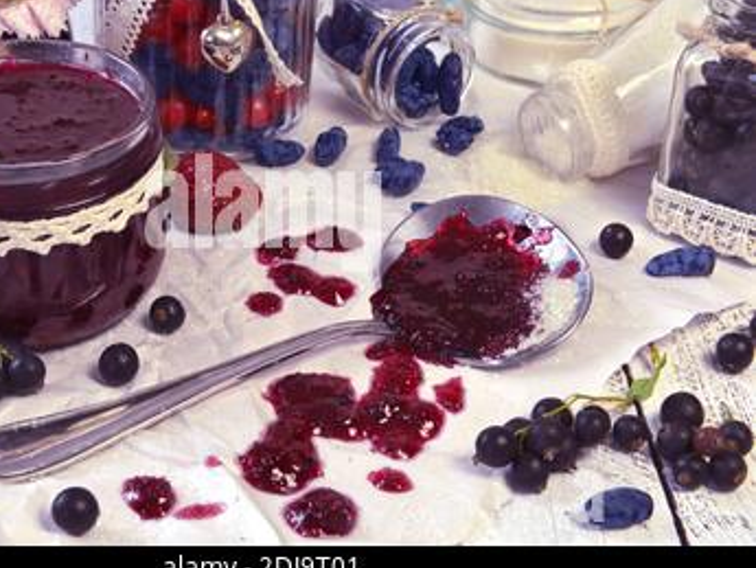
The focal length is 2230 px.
The metal spoon at (180, 393) lies at roughly 67 centimetres from the camera.
The glass jar of jam at (25, 191) lies at roughly 66 centimetres from the camera.
The small glass bottle at (614, 93) lies at roughly 78 centimetres from the camera.
